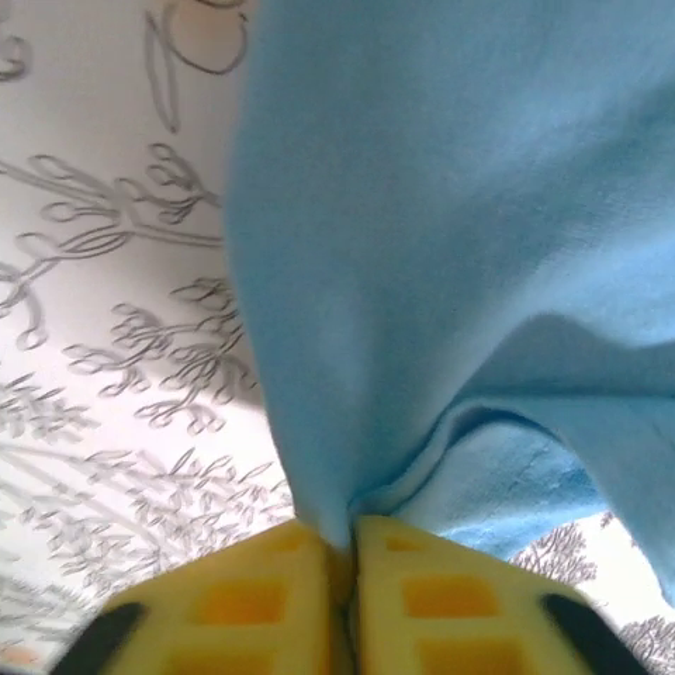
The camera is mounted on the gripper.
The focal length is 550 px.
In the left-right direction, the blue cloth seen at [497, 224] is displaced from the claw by 2.1 centimetres to the right.
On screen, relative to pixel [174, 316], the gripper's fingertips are lower.
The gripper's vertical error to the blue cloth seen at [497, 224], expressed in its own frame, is 5.3 centimetres up.
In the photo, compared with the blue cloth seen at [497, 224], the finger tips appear lower.
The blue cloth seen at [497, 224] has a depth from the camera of 7.6 centimetres.
